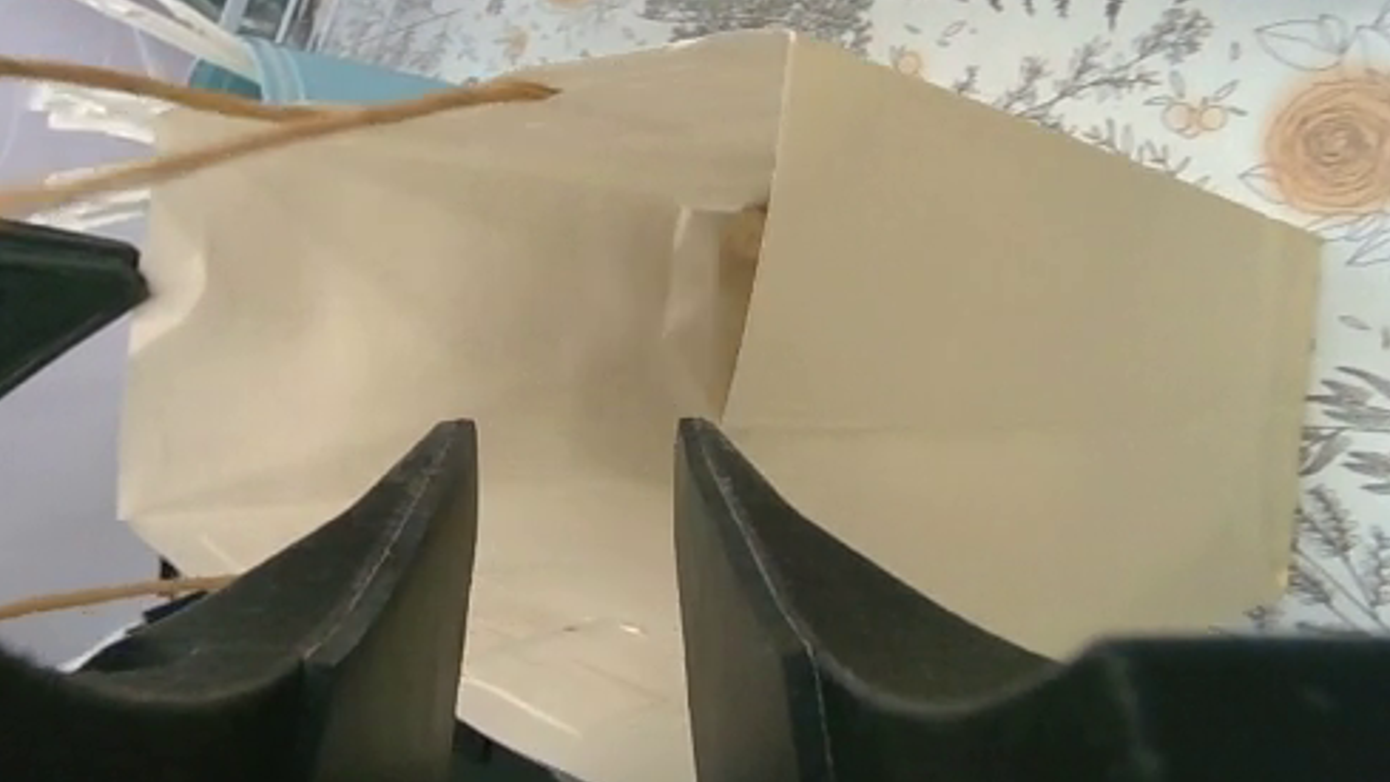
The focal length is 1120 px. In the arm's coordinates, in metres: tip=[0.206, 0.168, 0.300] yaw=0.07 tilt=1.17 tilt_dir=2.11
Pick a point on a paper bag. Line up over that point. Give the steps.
Paper bag: pixel (1016, 362)
Where the gripper would land: (1254, 427)
Error right in the picture ≈ 0.018 m (measured in the arm's xy plane; from this camera angle, the point appears left of the landing spot)
Error up in the picture ≈ 0.014 m
Picture right, in the arm's axes = (cos(yaw), sin(yaw)) = (cos(0.07), sin(0.07)) = (0.998, 0.070)
Picture up, in the arm's axes = (-sin(yaw), cos(yaw)) = (-0.070, 0.998)
Move = error right × picture right + error up × picture up = 0.018 × (0.998, 0.070) + 0.014 × (-0.070, 0.998) = (0.017, 0.015) m
Target = tip + move = (0.206, 0.168) + (0.017, 0.015) = (0.223, 0.183) m
Length of the move = √(0.017² + 0.015²) = 0.023 m
Lined up already (within 0.02 m)? 0.023 ≥ 0.02, so no
